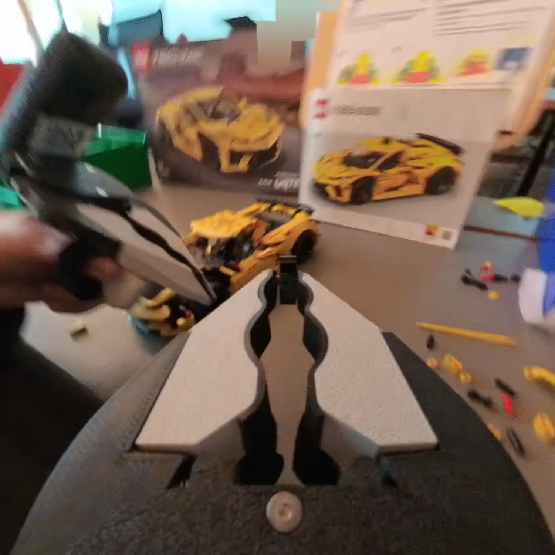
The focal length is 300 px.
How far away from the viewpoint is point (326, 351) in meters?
0.09

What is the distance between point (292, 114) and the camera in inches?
23.13

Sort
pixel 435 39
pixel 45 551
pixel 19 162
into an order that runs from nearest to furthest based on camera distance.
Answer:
pixel 45 551
pixel 19 162
pixel 435 39

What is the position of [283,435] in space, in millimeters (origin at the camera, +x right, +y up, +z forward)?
(5, -119, 211)

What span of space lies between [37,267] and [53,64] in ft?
0.42

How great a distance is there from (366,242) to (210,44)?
46.8 cm

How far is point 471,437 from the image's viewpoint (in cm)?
6.0

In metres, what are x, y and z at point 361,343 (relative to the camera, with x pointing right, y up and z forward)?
(0.026, -0.021, 0.088)

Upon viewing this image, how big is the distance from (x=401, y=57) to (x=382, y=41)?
4.0 centimetres

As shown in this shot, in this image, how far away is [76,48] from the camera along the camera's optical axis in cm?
19.8

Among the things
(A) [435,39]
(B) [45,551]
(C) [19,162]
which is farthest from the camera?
(A) [435,39]

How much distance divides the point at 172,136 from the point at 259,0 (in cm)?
434.4

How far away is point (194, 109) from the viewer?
66.2 cm

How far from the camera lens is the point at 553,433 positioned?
0.612 ft

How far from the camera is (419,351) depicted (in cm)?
27.0

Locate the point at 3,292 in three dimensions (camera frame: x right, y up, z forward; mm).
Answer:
(-205, -14, 234)

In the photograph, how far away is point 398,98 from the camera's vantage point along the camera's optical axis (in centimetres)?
42.6

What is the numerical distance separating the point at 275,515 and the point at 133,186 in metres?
0.81

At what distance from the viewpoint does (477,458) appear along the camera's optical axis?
5.5 centimetres

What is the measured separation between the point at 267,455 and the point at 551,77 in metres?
0.53

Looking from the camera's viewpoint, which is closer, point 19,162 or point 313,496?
point 313,496

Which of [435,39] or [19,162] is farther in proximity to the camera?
[435,39]
